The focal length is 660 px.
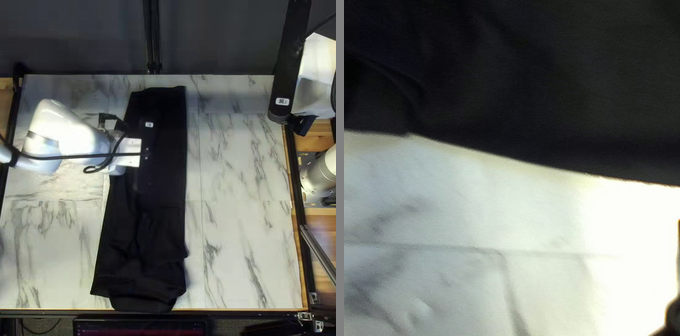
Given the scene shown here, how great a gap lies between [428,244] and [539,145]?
106 mm

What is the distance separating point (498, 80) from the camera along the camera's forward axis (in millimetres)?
335

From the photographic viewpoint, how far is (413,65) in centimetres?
34.5

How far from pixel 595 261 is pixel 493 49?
120 mm

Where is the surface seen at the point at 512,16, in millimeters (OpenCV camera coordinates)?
(1, -70, 318)

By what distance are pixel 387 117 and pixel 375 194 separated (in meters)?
0.063

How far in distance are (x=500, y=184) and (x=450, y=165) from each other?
0.101 ft

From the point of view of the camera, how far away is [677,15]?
0.917 feet

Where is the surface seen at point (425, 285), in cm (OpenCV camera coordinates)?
(-5.0, 7.1, 41.4)

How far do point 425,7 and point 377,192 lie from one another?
12.2 cm

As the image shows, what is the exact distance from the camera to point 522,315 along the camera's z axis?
0.386 meters

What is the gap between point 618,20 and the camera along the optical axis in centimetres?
29.4

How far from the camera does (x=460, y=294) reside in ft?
1.324

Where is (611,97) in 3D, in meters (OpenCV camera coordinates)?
(0.046, -0.033, 0.310)

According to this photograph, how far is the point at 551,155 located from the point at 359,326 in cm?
19.8

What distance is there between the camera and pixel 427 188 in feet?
1.278

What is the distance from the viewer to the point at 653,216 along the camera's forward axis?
0.325 meters

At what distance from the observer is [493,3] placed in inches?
12.58
